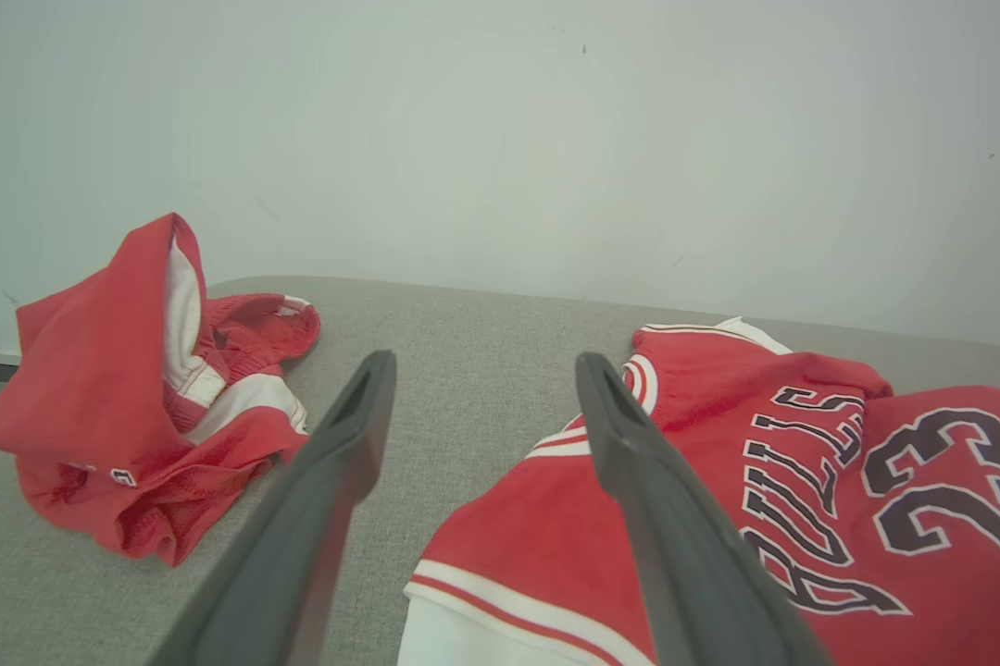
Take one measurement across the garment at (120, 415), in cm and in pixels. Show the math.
Physical span ~ 17.7 cm
Opposite edges: (29, 504), (245, 295)
Apparent span = sqrt((245 - 29)**2 + (504 - 295)**2) = 301 px
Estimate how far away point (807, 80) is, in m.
0.524
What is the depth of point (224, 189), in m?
0.615
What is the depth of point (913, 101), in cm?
52.5
